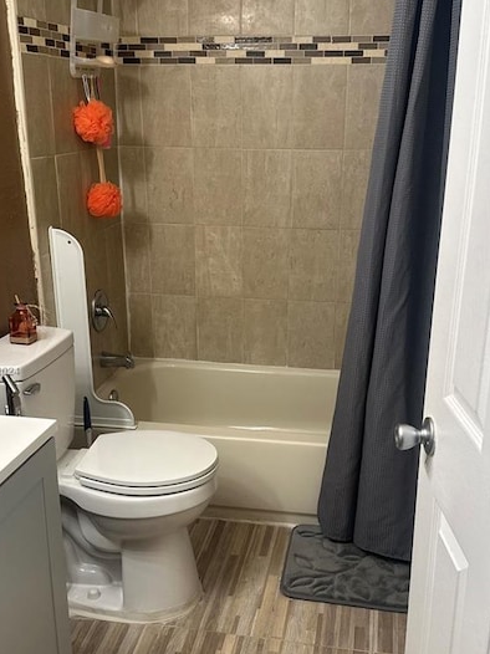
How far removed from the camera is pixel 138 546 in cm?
214

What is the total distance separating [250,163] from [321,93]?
0.38 m

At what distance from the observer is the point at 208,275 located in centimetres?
315

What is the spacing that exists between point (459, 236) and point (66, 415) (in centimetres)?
141

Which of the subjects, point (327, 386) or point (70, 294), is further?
point (327, 386)

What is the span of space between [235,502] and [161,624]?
61 centimetres

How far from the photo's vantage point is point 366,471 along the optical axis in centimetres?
232

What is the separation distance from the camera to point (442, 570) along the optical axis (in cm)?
116

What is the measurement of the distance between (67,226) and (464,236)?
173cm

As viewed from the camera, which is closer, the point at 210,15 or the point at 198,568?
the point at 198,568

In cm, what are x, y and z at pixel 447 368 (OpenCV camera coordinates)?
(32, 7, 116)

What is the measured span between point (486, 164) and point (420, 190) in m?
1.15

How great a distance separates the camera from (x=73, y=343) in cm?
223

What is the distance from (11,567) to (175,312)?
6.38 ft

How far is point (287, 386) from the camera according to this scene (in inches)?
125

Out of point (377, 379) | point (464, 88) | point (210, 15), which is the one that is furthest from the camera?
point (210, 15)

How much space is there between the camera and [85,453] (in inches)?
85.9

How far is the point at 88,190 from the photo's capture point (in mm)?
2702

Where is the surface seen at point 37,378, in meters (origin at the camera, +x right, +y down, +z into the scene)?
(-0.55, 0.14, 1.96)

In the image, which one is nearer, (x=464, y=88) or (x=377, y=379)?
(x=464, y=88)

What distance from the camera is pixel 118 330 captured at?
10.3 feet

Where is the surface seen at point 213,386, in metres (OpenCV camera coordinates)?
(-0.14, 0.27, 3.24)

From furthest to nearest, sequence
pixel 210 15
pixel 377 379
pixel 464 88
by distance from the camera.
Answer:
pixel 210 15, pixel 377 379, pixel 464 88
